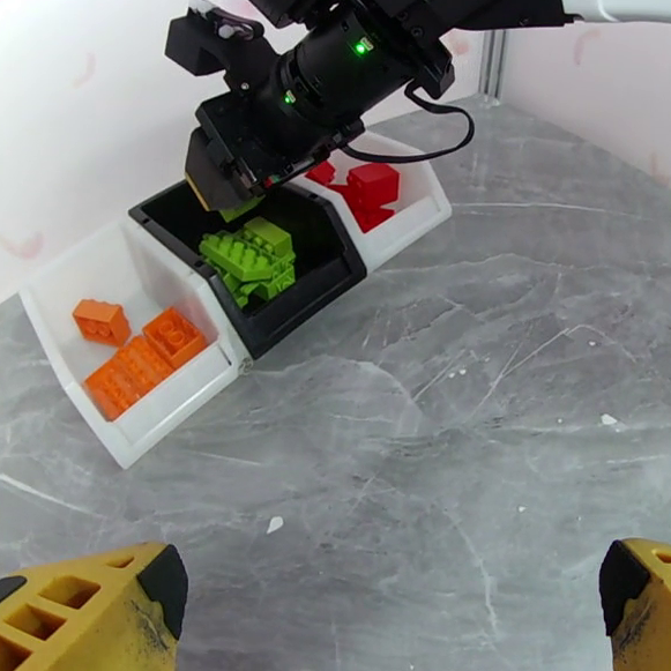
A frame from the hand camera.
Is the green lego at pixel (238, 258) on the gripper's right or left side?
left
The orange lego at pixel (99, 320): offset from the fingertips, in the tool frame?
left 24.3 centimeters, down 5.8 centimeters and forward 25.0 centimeters
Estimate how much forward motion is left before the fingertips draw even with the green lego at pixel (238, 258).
30.0 centimeters
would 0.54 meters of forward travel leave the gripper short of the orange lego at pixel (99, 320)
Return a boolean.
false
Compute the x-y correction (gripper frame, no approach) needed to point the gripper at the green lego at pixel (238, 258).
left 12.8 centimeters and down 2.9 centimeters
